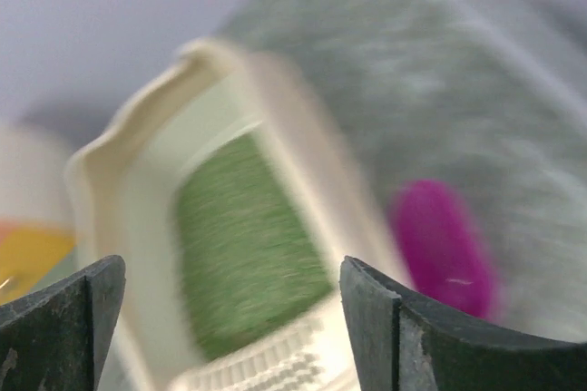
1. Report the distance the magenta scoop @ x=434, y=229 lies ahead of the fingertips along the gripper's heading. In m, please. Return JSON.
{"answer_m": 0.096}
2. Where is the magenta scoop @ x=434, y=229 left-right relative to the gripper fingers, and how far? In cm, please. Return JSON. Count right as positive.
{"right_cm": 14.2}
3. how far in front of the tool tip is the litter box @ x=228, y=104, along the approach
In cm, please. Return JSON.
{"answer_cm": 31.9}
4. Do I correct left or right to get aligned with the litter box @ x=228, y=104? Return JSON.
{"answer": "left"}
